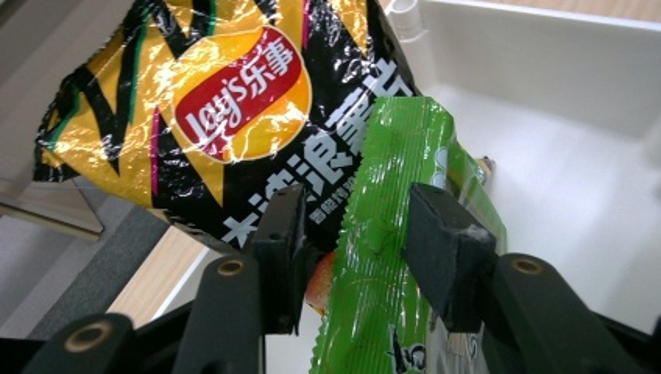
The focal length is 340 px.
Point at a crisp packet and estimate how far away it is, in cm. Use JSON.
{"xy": [209, 112], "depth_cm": 13.4}
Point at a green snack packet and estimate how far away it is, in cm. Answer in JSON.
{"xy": [384, 335], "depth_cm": 8.5}
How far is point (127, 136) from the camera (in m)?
0.13
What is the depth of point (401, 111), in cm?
12.3
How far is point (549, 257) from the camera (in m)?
0.20
